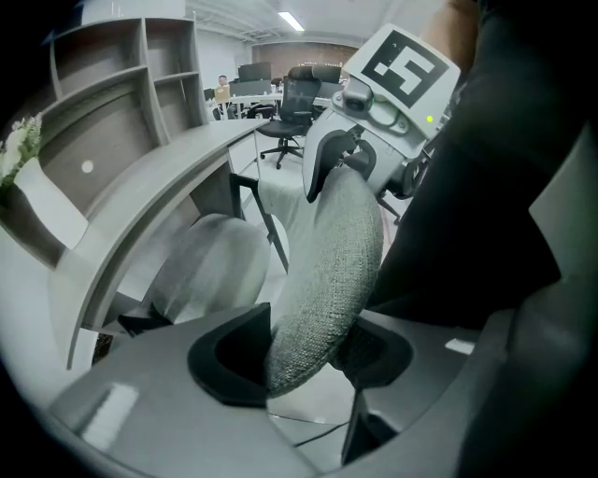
Depth of point 169,227 from the viewer?
The camera is 24.1 inches from point 169,227.
Camera-to-point 181,143 range?
Somewhere near 15.3 inches.
I need to know: is point 215,189 over 60 inches from the camera?
no
the camera and point 276,126 less than 93 inches apart?
yes
